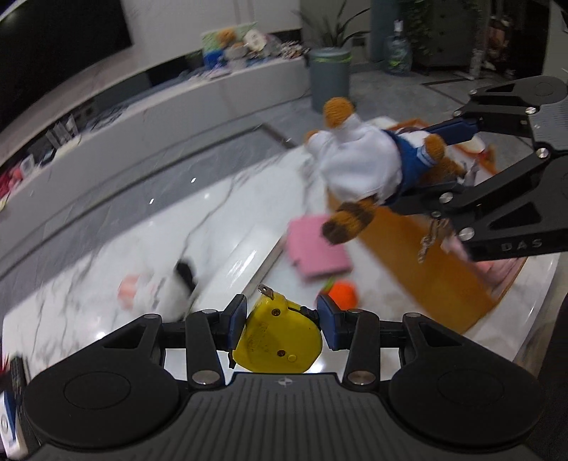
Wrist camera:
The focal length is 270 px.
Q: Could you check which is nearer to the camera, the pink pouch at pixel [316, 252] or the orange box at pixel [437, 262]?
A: The orange box
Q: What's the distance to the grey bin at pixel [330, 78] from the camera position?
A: 1282 mm
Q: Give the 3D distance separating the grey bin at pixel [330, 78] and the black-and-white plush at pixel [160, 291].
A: 1437 mm
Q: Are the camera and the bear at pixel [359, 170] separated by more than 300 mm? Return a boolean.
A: False
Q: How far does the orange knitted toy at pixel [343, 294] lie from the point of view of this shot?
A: 298 mm
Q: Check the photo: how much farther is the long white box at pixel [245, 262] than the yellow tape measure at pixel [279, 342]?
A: 228 mm
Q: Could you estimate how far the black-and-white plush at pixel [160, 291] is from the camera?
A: 294 mm
